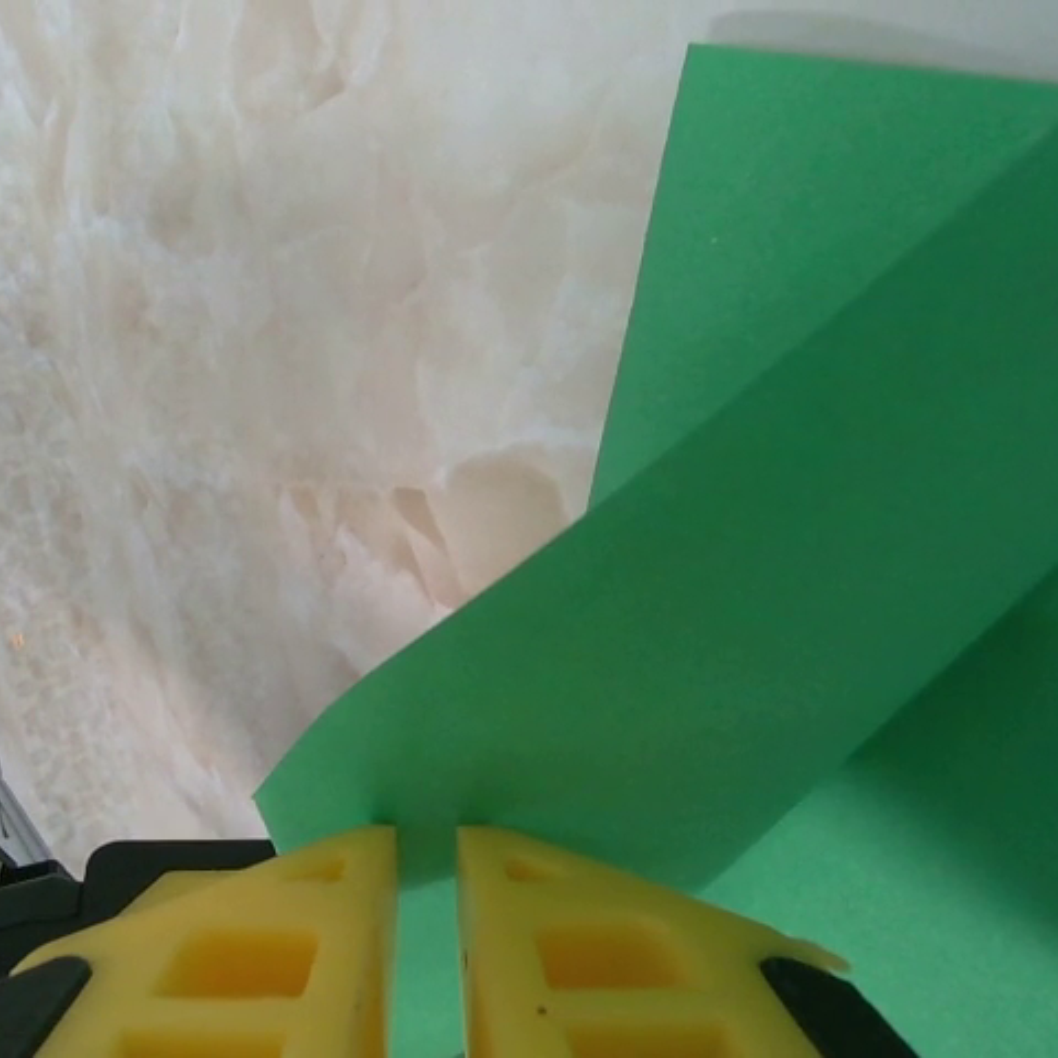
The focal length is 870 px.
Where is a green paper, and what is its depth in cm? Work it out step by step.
Pixel: (660, 682)
Edge pixels: (681, 441), (898, 705)
Size in the image = sqrt((898 - 681)**2 + (705 - 441)**2) = 342 px
Actual size ~ 3.2 cm
Depth = focal length * actual size / size in the image = 870 * 3.2 / 342 = 8.1 cm
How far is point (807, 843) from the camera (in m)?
0.095
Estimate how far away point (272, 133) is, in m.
0.153
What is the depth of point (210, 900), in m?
0.073
